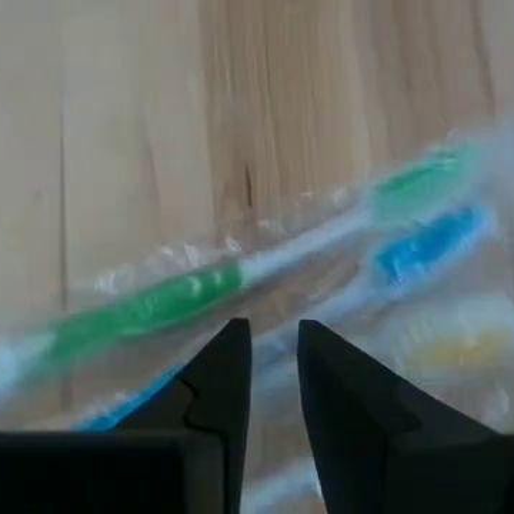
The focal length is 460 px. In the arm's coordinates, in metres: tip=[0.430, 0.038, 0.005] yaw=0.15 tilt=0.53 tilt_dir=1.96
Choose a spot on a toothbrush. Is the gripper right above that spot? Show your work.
Toothbrush: at (409, 199)
Where the gripper would land: (276, 336)
Offset right in the picture ≈ 0.035 m
Offset up in the picture ≈ 0.035 m
Picture right, in the arm's axes = (cos(yaw), sin(yaw)) = (cos(0.15), sin(0.15)) = (0.989, 0.149)
Picture up, in the arm's axes = (-sin(yaw), cos(yaw)) = (-0.149, 0.989)
Move = offset right * picture right + offset up * picture up = 0.035 * (0.989, 0.149) + 0.035 * (-0.149, 0.989) = (0.029, 0.040) m
Target = tip + move = (0.430, 0.038) + (0.029, 0.040) = (0.459, 0.078) m
Length of the move = sqrt(0.029^2 + 0.040^2) = 0.049 m
Lined up (within 0.02 m)? 0.049 >= 0.02, so no
